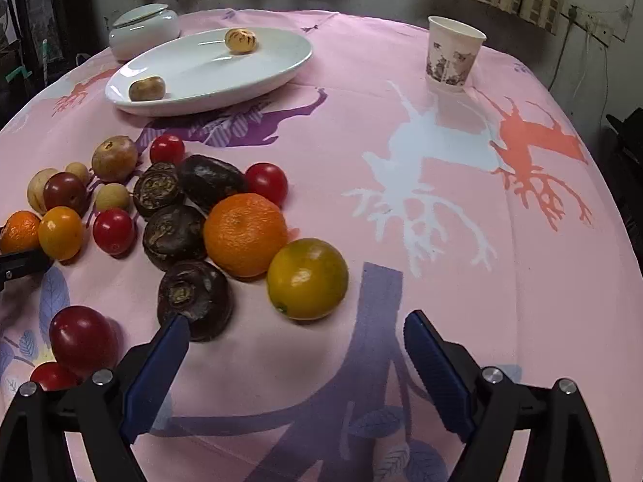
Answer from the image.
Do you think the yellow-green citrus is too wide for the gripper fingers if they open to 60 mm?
Nope.

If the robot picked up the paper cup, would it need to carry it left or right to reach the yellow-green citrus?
Left.

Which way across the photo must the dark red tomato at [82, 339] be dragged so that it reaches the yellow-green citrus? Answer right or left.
Right.

